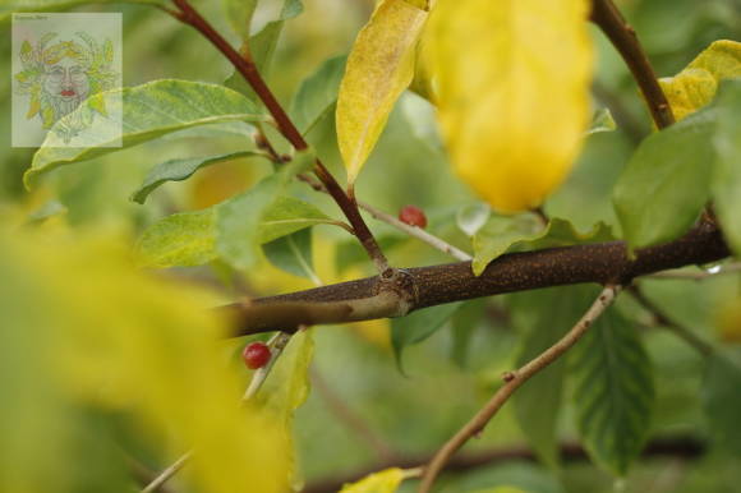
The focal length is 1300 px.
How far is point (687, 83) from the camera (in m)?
0.34
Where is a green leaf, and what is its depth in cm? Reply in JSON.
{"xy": [146, 120], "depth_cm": 32.3}
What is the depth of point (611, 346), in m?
0.45
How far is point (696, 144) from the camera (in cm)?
31.2
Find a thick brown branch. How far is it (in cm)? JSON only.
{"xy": [472, 285], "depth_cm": 34.5}
